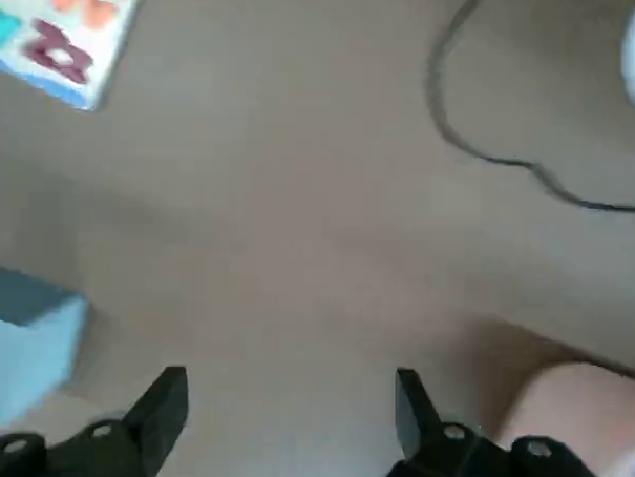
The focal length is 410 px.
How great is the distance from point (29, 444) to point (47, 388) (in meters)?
0.34

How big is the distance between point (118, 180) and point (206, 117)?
98 millimetres

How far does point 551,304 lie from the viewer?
37.6cm

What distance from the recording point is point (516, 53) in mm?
339

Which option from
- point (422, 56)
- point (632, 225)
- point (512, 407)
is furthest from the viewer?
point (512, 407)

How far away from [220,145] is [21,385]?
257 mm

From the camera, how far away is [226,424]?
1.317ft

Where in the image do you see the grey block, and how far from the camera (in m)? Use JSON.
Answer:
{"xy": [18, 340], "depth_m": 0.308}

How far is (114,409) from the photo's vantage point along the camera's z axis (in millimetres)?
401

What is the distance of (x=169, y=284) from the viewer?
14.86 inches

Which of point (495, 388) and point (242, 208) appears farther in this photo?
point (495, 388)

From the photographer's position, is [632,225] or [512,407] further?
[512,407]

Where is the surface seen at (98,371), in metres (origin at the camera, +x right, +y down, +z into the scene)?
(-0.216, 0.131, 0.394)

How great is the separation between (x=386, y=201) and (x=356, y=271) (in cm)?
6.9

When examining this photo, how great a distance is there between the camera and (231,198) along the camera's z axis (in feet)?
1.19

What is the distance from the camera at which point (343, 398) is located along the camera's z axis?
15.54 inches

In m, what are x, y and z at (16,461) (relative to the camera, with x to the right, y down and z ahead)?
(-0.067, 0.049, 0.088)

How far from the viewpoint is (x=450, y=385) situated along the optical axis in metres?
0.39
